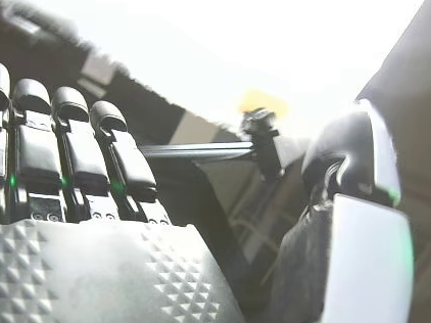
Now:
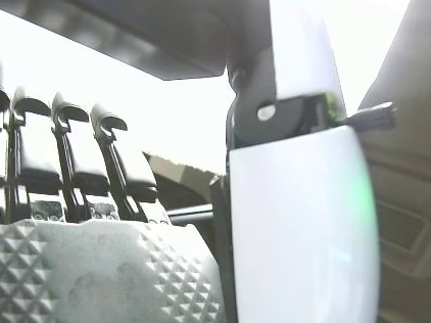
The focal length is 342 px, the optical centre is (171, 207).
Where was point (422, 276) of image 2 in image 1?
[417, 300]
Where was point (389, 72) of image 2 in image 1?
[410, 94]
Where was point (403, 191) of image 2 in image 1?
[409, 212]
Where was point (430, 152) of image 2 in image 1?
out of view
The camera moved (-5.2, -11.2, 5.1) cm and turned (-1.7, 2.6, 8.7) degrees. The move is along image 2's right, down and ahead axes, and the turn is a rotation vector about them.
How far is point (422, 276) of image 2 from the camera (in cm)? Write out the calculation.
Same point in image 1: (417, 300)
Lens distortion: too large to triangulate
Estimated depth ~ 158.7 cm
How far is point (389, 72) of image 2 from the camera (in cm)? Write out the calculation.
Same point in image 1: (410, 94)
Lens distortion: too large to triangulate
Estimated depth ~ 154.4 cm
